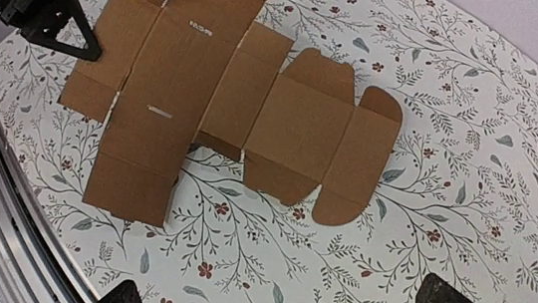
Is the gripper to the left or right of the cardboard @ (185,73) in the image?
Options: right | left
=> right
i'm wondering: would 0.6 m forward take the fingertips past the cardboard @ (185,73)?
Options: Yes | No
=> Yes
